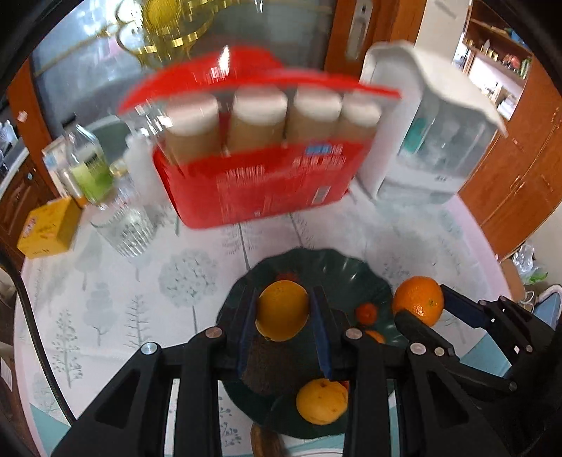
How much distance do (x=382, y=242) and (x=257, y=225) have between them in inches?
8.25

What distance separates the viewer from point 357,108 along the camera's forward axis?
0.711 ft

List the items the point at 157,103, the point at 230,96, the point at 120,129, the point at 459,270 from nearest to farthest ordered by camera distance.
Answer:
the point at 157,103, the point at 230,96, the point at 120,129, the point at 459,270

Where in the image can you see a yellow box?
(47, 229)

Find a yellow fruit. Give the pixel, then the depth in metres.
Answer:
(321,401), 0.162 metres

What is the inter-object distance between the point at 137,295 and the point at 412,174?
1.500 feet

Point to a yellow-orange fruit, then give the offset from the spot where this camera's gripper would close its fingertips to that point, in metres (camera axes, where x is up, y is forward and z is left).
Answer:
(283, 311), offset (-0.006, -0.014, -0.002)

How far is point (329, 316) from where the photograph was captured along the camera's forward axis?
0.090 meters

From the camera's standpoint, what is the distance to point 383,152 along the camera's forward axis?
11.83 inches

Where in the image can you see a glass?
(123, 225)

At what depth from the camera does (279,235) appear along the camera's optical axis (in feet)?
1.067

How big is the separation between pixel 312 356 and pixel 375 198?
0.293 metres

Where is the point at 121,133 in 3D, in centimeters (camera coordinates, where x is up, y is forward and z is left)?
(17.9, 26.1, 26.9)

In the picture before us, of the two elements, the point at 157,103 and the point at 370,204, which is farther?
the point at 370,204

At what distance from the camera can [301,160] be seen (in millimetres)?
242

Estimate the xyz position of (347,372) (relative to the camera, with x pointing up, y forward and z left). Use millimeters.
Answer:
(-48, 63, -24)

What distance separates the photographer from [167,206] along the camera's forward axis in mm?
335

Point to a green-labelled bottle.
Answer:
(90,169)

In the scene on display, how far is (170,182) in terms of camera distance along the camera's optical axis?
21.7cm

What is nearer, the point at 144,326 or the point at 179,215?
the point at 144,326

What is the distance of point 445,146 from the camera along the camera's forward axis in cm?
27.5

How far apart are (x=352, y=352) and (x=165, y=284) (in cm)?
26.7
